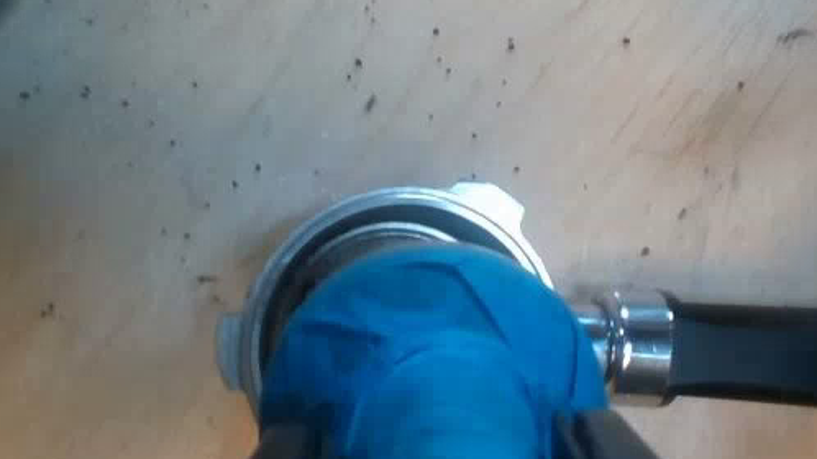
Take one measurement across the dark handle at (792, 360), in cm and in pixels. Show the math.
Actual size ≈ 2.1 cm
Endpoints: (792, 401), (793, 308)
Size in the image = √((793 − 792)² + (401 − 308)²) = 93 px
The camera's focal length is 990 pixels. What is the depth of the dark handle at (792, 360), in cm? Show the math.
Depth = focal length × actual size ÷ size in the image = 990 × 2.1 ÷ 93 = 22.4 cm
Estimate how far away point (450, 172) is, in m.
0.22
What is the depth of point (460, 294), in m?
0.14
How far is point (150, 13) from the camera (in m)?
0.21
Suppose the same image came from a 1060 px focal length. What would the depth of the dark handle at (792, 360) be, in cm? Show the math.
Depth = focal length × actual size ÷ size in the image = 1060 × 2.1 ÷ 93 = 23.9 cm
